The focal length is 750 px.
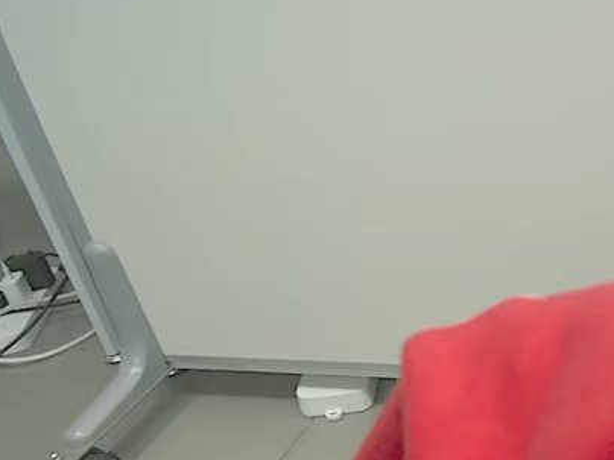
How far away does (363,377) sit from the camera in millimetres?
935

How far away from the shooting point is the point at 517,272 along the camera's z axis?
2.426ft

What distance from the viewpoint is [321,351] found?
3.003 feet

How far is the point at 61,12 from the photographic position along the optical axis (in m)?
0.841

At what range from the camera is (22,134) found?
0.936m

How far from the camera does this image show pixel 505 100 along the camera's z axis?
66.3 centimetres

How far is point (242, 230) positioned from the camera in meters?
0.875

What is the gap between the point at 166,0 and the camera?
78.0 cm

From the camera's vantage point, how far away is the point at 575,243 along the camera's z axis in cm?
69.2

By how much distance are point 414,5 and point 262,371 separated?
0.505 m

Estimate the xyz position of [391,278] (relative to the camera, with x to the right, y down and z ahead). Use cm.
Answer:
(8.7, 5.2, 81.5)

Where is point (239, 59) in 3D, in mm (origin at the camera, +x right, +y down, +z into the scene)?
(-57, -157, 772)

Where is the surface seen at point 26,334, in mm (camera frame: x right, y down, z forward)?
(-429, 173, 1348)
